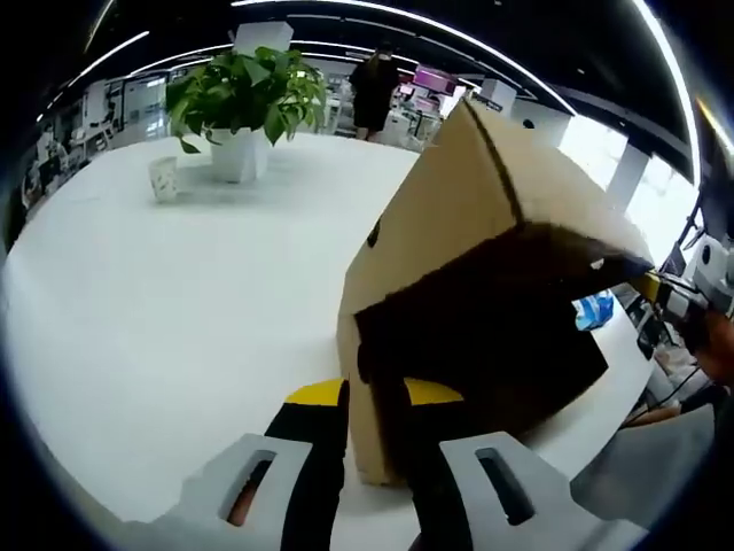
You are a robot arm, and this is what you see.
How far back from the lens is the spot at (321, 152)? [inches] 27.4in.
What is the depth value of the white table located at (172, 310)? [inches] 8.0in.
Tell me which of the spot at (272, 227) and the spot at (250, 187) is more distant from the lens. The spot at (250, 187).
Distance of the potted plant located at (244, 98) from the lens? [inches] 11.3in.
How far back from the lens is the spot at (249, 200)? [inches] 15.7in.
